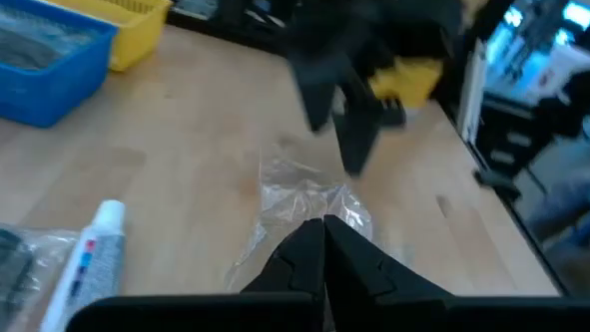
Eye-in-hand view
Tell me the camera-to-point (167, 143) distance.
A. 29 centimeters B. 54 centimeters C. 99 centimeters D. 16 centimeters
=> A. 29 centimeters
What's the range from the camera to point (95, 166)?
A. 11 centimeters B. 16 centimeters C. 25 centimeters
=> C. 25 centimeters
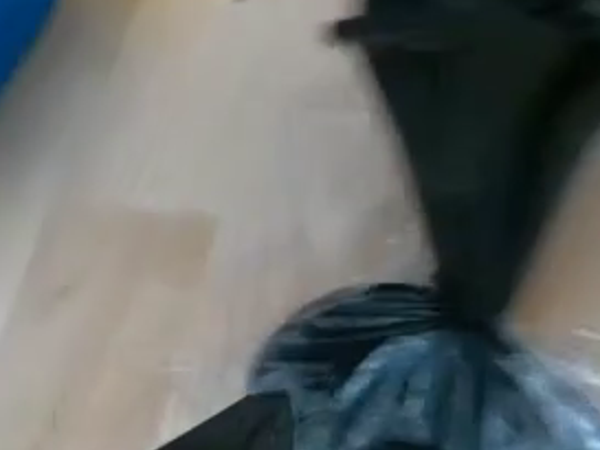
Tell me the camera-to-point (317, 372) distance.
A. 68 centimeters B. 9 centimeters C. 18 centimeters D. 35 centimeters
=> C. 18 centimeters
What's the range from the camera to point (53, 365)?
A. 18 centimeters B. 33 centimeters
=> A. 18 centimeters
